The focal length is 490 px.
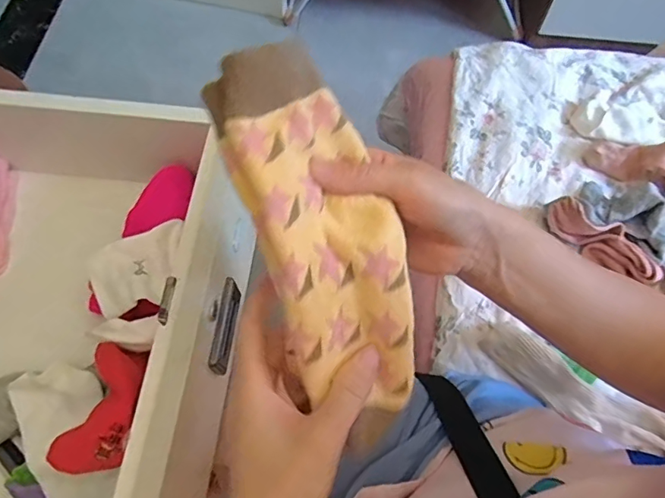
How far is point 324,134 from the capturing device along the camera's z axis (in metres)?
0.278

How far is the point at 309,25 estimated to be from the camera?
1723mm

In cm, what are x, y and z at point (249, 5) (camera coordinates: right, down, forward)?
(-29.1, -85.1, 172.8)

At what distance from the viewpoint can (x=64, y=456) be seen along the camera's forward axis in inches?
14.76

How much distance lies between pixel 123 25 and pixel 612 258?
151.5cm

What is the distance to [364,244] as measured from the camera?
0.877ft

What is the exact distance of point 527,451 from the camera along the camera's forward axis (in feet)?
1.373

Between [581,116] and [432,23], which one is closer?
[581,116]

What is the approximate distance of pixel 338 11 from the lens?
168.3cm

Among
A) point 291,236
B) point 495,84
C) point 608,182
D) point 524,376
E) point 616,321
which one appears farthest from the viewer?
point 495,84

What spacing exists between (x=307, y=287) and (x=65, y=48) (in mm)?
1685

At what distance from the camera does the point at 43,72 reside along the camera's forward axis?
1575 mm

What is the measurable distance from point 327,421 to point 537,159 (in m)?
0.593

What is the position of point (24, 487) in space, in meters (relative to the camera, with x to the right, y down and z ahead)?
(-0.263, 0.204, 0.422)

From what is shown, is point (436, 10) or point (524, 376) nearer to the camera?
point (524, 376)

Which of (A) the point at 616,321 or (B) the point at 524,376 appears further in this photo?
(B) the point at 524,376

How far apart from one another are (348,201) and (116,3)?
1.613 metres

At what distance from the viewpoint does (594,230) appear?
2.119 feet

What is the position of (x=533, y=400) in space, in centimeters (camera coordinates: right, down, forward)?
(22.5, 17.0, 55.4)

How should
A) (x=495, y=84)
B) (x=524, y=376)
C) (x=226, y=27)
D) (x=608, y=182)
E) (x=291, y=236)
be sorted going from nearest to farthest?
(x=291, y=236) → (x=524, y=376) → (x=608, y=182) → (x=495, y=84) → (x=226, y=27)

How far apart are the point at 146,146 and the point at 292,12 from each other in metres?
1.279

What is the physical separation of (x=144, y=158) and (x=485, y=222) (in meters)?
0.495

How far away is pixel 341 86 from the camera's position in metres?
1.844
